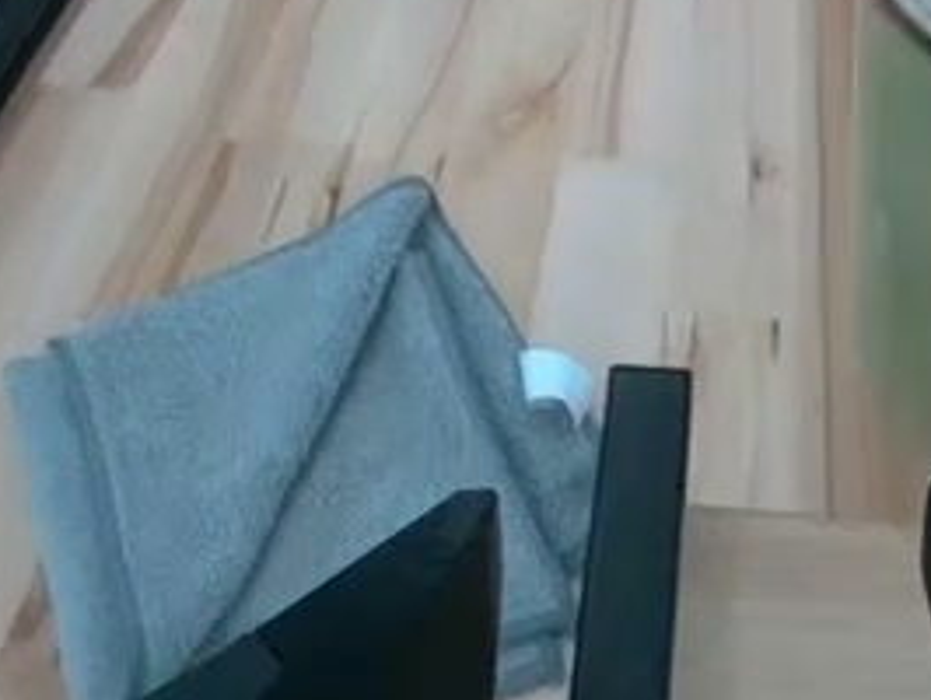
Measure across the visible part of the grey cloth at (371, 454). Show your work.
Real size ≈ 15.5 cm
Edges: (37, 520), (566, 417)
Apparent size = sqrt((566 - 37)^2 + (520 - 417)^2) = 539 px
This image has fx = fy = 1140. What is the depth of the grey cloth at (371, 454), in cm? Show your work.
Distance = focal length * real size / apparent size = 1140 * 15.5 / 539 = 32.8 cm
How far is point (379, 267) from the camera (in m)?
0.370
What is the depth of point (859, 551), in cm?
17.1
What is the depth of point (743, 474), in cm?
34.6
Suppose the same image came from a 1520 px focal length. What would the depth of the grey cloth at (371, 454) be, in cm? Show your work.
Distance = focal length * real size / apparent size = 1520 * 15.5 / 539 = 43.7 cm
